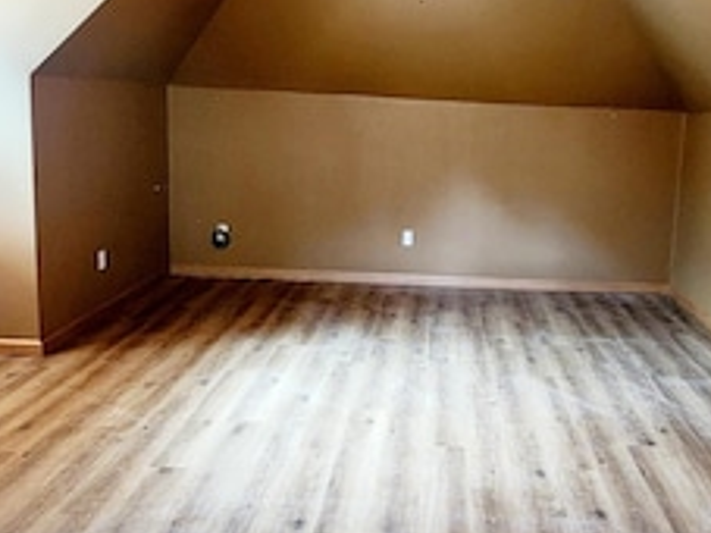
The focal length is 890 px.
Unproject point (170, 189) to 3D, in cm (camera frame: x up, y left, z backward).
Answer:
(55, 128, -655)

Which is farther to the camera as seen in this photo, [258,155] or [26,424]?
[258,155]

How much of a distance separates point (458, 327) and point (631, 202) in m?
1.87

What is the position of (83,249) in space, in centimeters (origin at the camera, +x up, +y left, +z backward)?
(10, 146, -510)

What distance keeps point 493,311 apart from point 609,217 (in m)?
1.27

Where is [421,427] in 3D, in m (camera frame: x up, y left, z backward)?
(-0.65, -0.28, -3.56)

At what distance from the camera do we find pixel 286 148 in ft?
21.1

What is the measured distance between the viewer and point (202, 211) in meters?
6.61

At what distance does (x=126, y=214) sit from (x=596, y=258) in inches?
127

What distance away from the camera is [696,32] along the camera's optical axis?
4357 millimetres

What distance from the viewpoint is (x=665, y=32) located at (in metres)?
4.81

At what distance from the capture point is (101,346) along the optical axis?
4797 millimetres

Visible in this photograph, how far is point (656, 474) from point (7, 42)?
3.38m

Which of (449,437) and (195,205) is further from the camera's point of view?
(195,205)

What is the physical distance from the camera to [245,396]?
3.97m

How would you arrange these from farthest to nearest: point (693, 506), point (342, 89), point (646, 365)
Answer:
1. point (342, 89)
2. point (646, 365)
3. point (693, 506)

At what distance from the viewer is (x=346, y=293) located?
618 centimetres

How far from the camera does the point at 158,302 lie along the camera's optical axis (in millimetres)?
5819

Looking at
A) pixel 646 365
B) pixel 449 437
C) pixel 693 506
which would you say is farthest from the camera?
pixel 646 365

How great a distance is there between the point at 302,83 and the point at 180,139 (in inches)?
38.5

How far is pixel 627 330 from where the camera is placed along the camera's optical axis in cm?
523

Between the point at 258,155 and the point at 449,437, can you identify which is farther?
the point at 258,155

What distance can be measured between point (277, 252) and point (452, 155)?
1.46 meters
